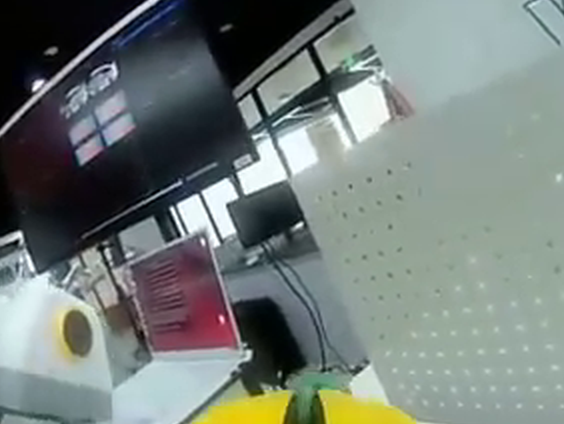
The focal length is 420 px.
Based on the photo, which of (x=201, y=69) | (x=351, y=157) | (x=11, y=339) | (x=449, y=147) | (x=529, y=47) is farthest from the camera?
(x=529, y=47)

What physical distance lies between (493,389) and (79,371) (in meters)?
0.40

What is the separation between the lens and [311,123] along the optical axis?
451.8 centimetres

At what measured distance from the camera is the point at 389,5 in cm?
265.8

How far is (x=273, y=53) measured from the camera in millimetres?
4314

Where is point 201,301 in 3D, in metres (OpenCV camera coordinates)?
(-0.156, 0.172, 0.795)

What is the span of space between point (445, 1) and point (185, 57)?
2.42 meters

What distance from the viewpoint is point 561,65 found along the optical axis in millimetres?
244

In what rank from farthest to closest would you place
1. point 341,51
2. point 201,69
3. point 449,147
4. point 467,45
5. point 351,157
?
point 341,51
point 467,45
point 201,69
point 351,157
point 449,147

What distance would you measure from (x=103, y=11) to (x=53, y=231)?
237.6cm

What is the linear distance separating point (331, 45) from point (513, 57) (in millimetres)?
2079

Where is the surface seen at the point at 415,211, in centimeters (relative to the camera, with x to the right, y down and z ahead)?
(12.7, 0.0, 39.0)

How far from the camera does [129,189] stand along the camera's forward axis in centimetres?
73.0

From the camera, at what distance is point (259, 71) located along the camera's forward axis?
4687 millimetres

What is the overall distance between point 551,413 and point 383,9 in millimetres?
2911

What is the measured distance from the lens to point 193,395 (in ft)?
2.22

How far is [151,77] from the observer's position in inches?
26.82

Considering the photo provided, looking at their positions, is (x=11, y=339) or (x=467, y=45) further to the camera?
(x=467, y=45)

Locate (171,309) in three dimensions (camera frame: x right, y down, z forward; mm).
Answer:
(-238, 209, 871)

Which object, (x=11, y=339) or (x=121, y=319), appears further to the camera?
(x=121, y=319)

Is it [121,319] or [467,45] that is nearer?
[467,45]

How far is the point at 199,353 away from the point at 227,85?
52.5 cm

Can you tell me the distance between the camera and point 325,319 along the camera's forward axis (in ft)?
8.25
